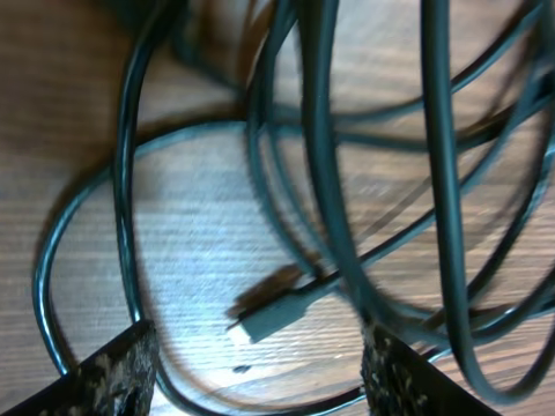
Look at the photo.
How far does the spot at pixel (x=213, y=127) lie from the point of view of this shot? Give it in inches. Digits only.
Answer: 4.2
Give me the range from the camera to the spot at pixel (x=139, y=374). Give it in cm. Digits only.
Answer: 7.8
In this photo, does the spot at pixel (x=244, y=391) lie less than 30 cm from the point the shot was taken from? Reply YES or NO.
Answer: YES.
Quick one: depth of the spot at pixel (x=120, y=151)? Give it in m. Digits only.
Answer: 0.102
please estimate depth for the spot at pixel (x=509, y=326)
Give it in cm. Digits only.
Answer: 18.5
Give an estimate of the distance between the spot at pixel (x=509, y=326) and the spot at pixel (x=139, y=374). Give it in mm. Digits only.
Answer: 179
